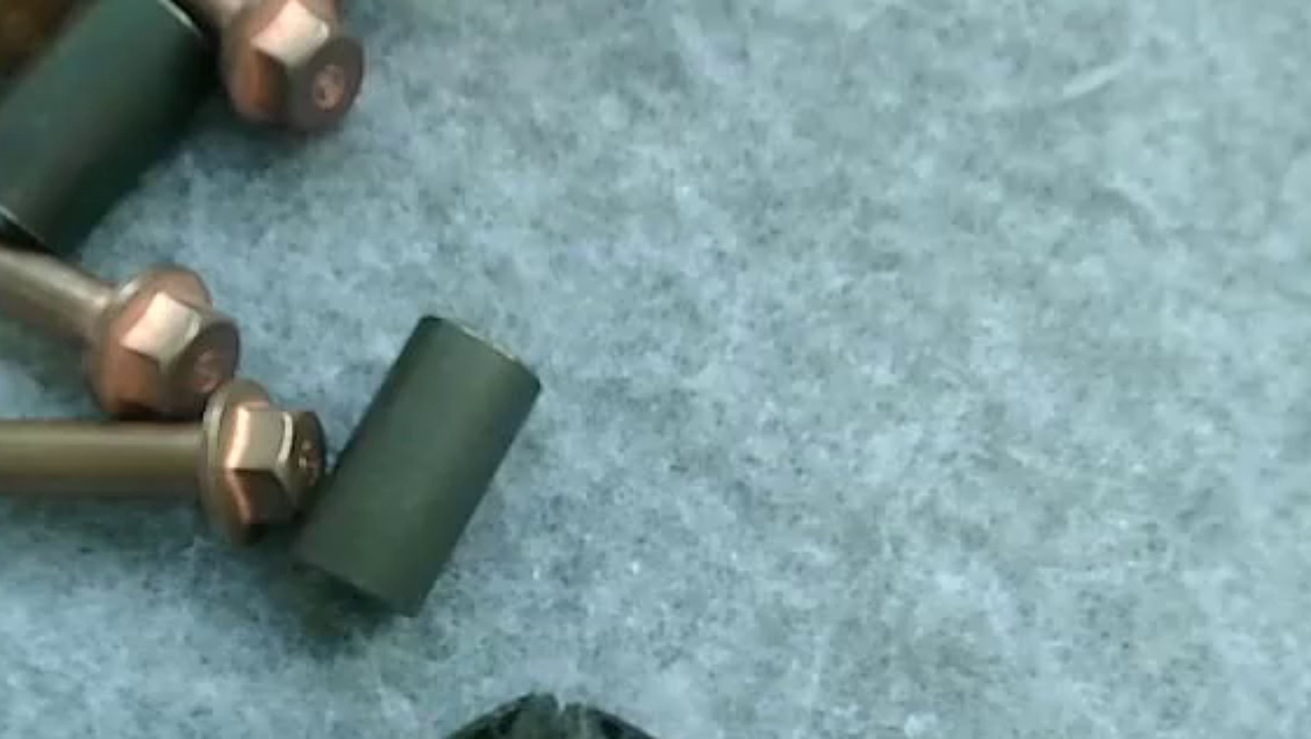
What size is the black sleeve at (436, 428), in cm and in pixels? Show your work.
True size ≈ 3.3 cm
Endpoints: (349, 585), (485, 342)
Size in the image = √((485 − 349)² + (585 − 342)²) = 278 px
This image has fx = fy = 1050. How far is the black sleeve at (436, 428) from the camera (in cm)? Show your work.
Distance = focal length × true size ÷ size in the image = 1050 × 3.3 ÷ 278 = 12.5 cm
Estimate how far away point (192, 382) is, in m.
0.13
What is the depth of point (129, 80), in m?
0.13
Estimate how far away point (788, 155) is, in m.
0.15
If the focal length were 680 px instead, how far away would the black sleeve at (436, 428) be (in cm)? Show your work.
Distance = focal length × true size ÷ size in the image = 680 × 3.3 ÷ 278 = 8.1 cm
